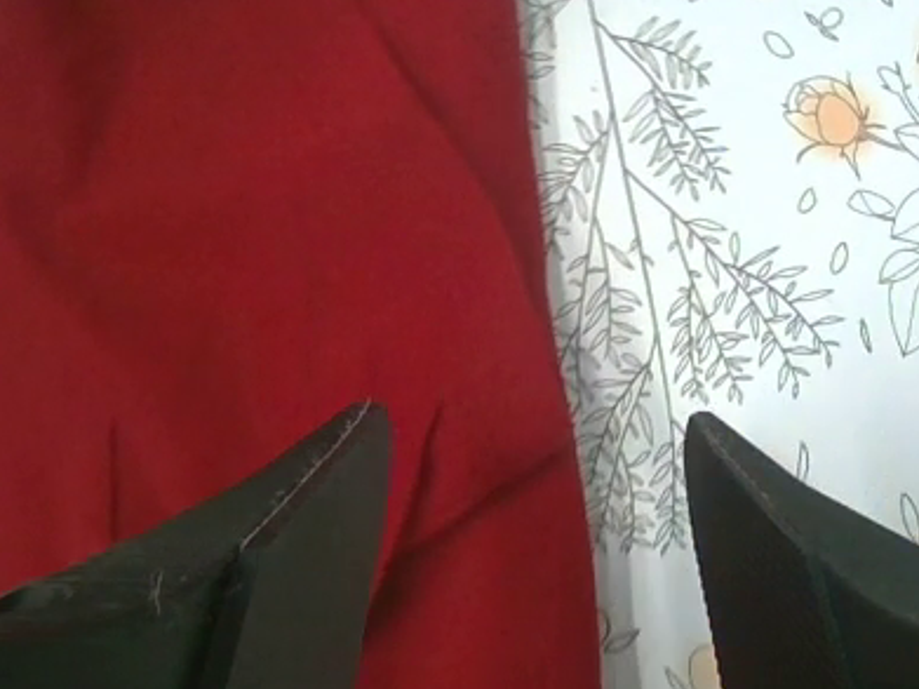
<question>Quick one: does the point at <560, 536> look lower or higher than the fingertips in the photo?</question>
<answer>Lower</answer>
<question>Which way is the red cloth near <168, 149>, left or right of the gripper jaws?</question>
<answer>Left</answer>
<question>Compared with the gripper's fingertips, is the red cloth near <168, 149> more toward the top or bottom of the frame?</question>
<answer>Top</answer>
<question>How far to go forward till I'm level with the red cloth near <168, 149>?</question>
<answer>106 mm</answer>
